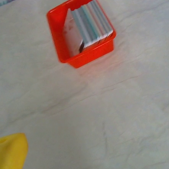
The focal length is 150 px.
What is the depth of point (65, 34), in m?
0.286
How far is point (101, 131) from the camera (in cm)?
21.0
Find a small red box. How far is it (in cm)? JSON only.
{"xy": [60, 40], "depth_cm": 27.3}
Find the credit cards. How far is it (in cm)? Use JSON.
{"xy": [91, 24], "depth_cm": 23.5}
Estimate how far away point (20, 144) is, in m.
0.088
